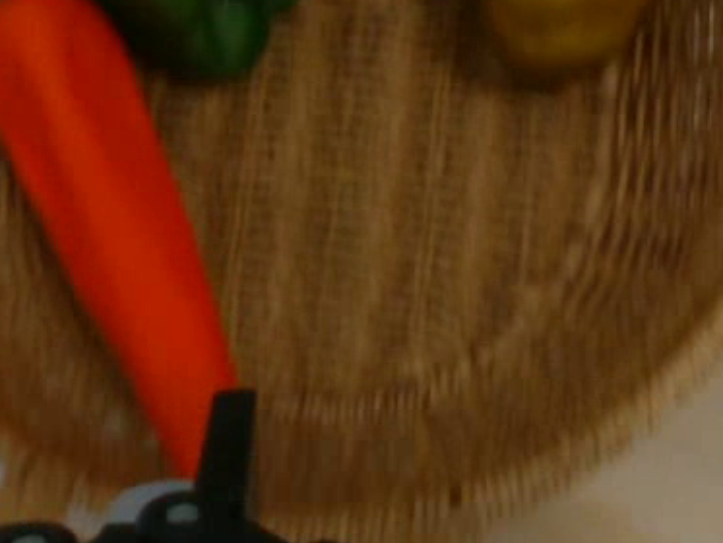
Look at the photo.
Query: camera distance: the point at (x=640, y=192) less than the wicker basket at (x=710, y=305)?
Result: no
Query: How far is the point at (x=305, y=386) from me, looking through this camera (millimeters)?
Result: approximately 341mm
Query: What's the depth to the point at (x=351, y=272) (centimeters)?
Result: approximately 35.2cm
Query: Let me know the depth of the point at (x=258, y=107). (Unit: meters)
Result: approximately 0.375m
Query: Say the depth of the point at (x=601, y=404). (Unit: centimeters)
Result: approximately 29.8cm
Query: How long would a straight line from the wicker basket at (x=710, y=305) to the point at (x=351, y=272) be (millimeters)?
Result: approximately 105mm
